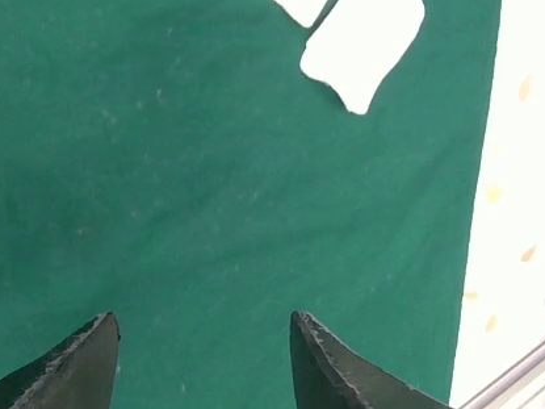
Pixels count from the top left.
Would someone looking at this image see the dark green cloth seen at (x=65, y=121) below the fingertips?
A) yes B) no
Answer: B
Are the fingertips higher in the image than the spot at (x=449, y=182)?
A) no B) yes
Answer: A
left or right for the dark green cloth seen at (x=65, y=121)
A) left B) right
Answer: A
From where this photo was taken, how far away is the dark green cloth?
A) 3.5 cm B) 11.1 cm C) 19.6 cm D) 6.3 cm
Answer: C
